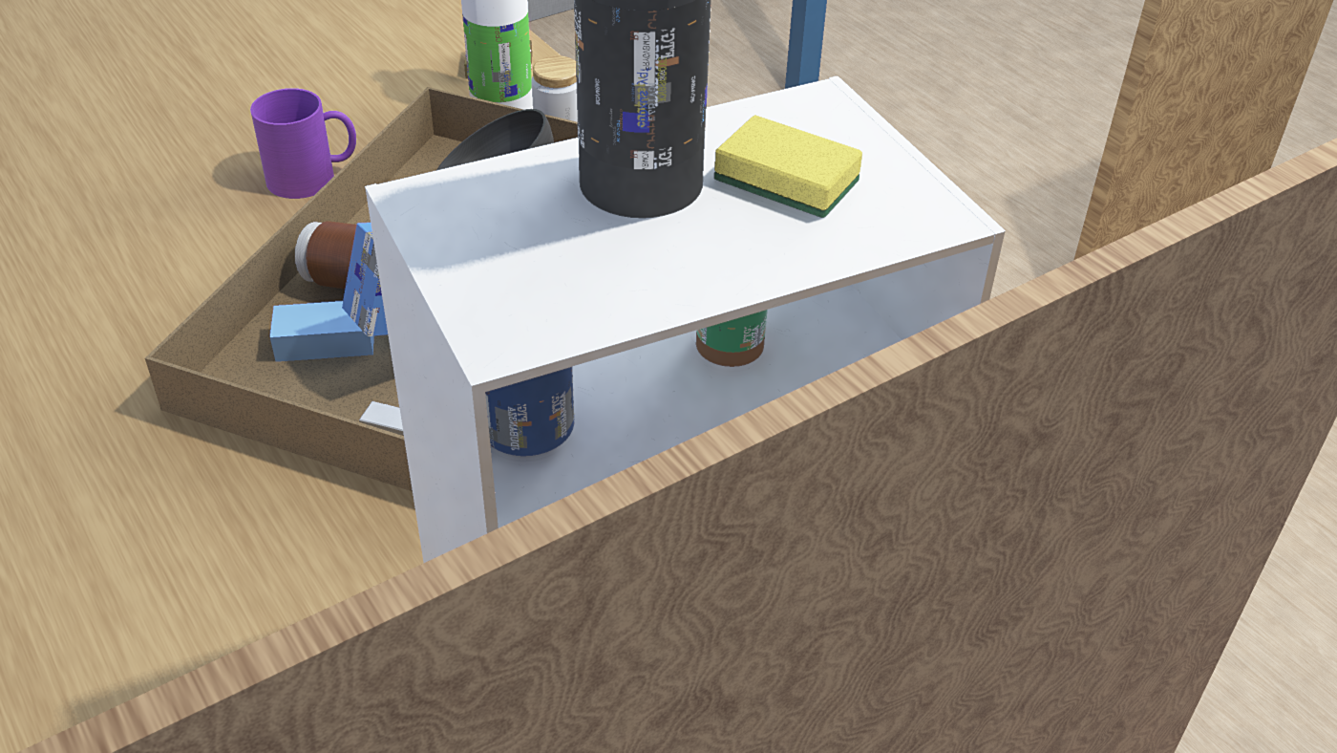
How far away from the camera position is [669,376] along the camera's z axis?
1055 millimetres

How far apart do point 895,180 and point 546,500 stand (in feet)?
1.105

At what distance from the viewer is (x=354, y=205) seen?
1740mm

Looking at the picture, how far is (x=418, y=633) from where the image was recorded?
0.597m

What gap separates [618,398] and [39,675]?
0.612 m

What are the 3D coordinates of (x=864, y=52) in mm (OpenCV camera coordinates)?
(509, -841, 3548)

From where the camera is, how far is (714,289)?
2.899 feet

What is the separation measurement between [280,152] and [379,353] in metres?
0.351

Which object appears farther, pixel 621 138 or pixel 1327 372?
pixel 1327 372

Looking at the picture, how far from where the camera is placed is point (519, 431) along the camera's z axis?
96.4 cm

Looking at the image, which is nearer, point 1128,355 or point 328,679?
point 328,679

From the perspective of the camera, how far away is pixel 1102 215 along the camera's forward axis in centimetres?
252.8

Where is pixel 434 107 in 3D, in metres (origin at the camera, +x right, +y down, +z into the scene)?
(-0.318, -0.365, 1.858)

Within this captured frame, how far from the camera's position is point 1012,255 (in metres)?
2.912

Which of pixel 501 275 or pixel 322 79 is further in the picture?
pixel 322 79

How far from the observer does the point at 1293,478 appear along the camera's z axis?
1.163 meters

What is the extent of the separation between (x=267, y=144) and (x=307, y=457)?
495 millimetres
